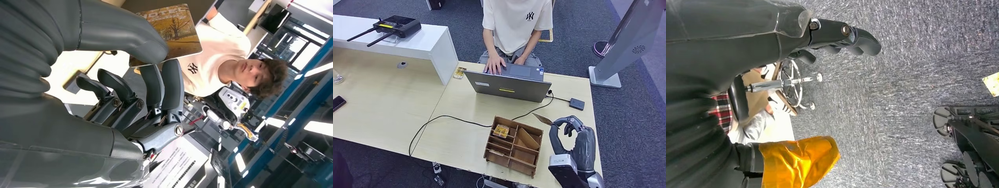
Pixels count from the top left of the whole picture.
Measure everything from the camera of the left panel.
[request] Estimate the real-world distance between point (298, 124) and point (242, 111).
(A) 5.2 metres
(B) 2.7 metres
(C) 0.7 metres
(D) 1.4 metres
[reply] B
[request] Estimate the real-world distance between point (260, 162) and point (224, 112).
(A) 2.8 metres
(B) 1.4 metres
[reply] A
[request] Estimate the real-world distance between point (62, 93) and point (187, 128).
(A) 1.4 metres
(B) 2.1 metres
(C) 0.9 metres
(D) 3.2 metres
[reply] D
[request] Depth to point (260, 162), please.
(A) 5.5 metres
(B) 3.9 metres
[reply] B
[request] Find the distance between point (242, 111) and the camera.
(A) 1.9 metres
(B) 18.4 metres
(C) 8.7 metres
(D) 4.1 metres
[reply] A
